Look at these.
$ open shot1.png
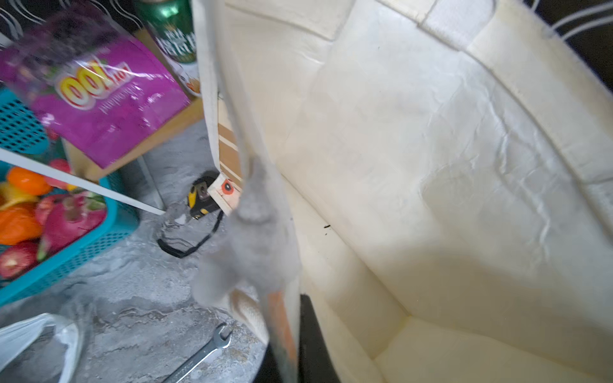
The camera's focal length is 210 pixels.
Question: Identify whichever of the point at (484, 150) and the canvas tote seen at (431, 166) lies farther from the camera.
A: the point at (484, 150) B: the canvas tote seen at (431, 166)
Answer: B

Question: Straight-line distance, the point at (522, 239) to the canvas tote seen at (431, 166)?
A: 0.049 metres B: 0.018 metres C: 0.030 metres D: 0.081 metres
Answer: D

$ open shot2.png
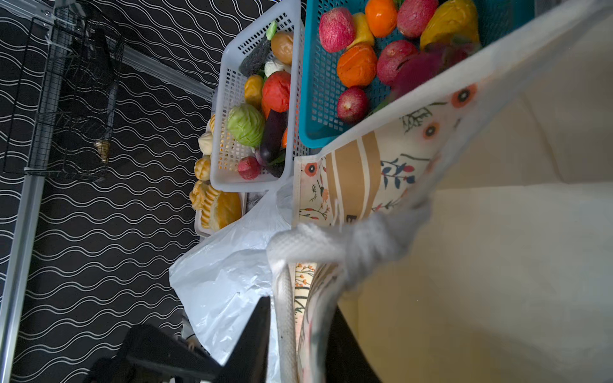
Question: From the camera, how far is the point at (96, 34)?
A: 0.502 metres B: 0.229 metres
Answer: A

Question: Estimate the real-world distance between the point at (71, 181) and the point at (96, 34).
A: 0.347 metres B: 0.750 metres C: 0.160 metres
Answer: A

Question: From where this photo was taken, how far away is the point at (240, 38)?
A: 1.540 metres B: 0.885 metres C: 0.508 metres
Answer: C

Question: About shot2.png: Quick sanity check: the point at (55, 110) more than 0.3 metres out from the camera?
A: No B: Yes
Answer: B

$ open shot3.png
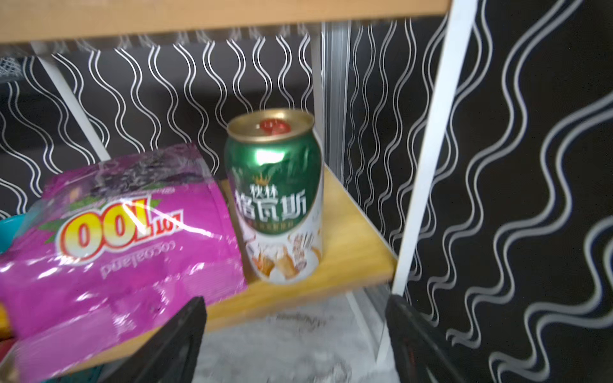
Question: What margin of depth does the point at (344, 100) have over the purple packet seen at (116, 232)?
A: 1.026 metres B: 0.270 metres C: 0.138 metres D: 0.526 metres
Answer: B

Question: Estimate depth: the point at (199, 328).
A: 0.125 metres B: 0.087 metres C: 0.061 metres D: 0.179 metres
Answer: B

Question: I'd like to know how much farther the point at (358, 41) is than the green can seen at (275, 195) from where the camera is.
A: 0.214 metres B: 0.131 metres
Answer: A

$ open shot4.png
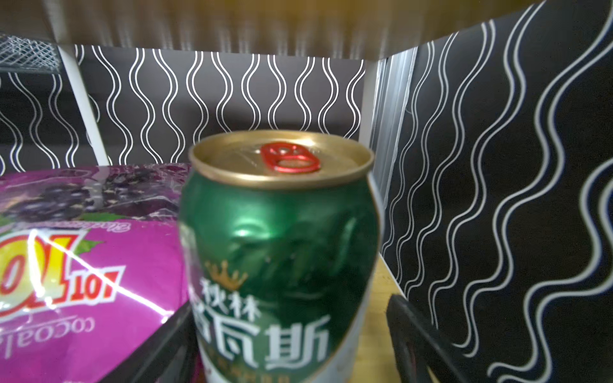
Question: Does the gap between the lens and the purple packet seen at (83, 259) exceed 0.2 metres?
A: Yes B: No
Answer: B

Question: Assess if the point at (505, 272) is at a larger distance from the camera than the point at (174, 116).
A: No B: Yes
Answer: A

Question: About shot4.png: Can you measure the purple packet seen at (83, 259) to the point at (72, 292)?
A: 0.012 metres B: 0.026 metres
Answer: A

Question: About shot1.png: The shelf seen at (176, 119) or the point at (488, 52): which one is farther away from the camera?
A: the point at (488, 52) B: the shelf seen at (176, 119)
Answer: B

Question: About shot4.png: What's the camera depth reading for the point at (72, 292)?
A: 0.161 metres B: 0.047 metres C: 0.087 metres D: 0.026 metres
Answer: C

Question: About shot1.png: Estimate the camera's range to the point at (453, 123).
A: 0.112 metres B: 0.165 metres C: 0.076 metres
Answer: B

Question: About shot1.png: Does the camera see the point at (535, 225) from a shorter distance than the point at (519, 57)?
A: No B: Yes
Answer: A

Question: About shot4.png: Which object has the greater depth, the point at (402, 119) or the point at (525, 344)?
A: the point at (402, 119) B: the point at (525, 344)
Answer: A

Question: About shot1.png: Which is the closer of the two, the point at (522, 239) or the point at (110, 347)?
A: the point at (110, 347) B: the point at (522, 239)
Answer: B

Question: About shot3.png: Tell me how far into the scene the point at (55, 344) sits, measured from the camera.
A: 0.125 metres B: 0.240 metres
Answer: A

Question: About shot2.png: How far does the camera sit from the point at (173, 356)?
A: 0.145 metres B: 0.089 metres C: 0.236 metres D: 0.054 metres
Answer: A

